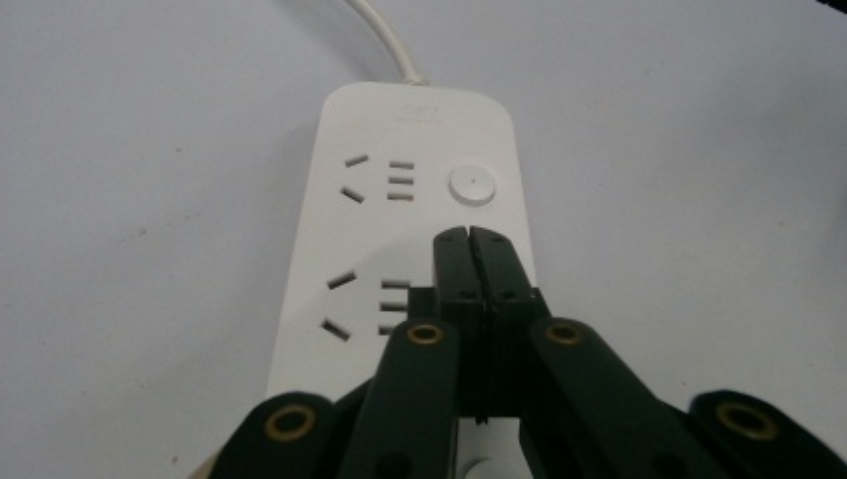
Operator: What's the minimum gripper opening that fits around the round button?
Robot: 1.4 cm
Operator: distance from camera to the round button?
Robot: 13.4 cm
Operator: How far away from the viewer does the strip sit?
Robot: 13.1 cm
